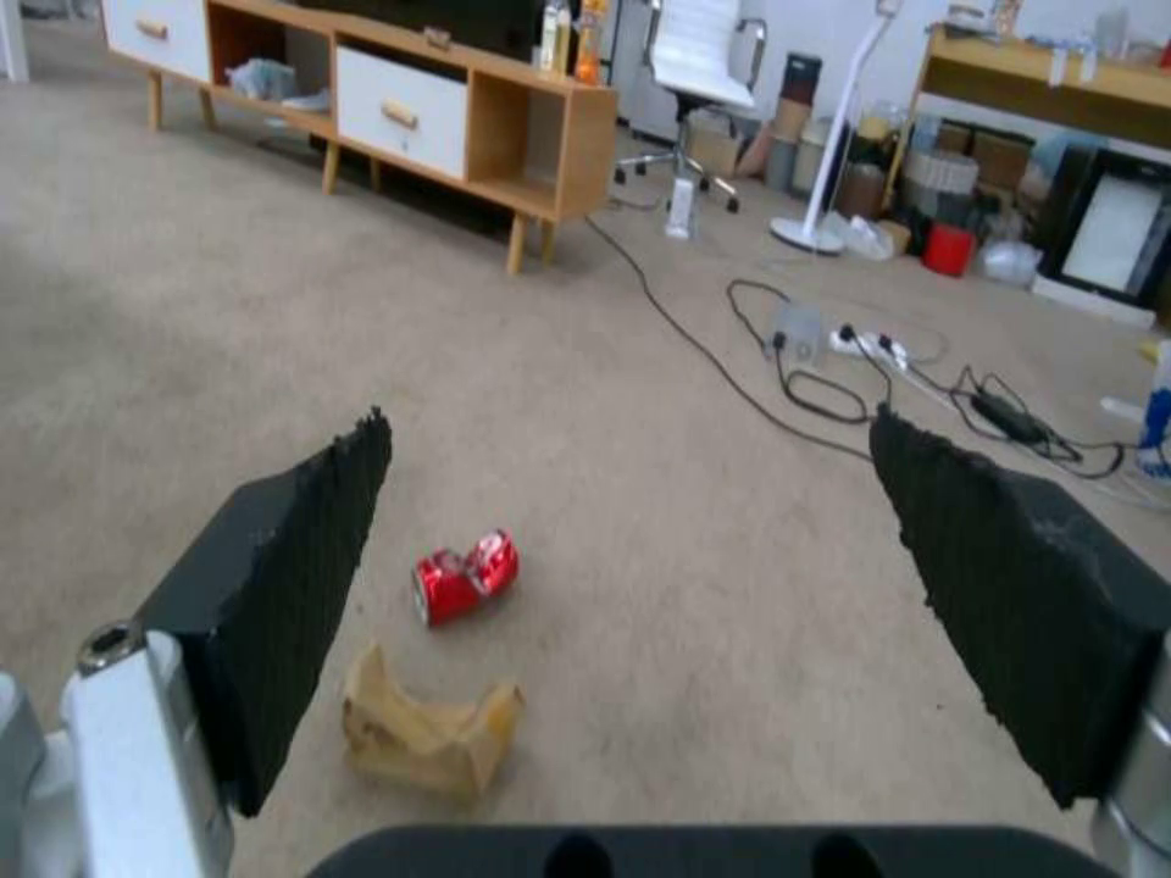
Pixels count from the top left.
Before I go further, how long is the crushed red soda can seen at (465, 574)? 127 mm
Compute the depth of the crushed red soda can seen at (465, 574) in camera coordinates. 688 mm
